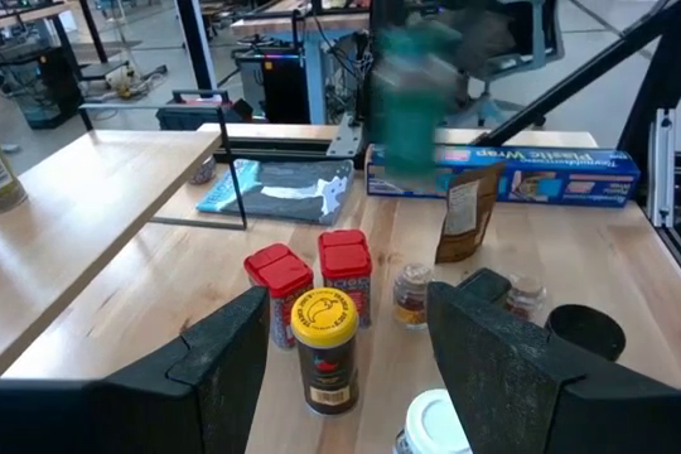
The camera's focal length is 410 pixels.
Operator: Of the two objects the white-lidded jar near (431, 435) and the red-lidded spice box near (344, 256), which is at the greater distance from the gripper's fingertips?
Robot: the red-lidded spice box
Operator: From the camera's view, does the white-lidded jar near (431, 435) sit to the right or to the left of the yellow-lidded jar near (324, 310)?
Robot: right
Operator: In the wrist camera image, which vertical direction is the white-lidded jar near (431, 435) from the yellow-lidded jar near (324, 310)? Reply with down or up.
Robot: down
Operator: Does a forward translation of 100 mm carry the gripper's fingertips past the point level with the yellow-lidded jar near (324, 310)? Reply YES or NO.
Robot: NO
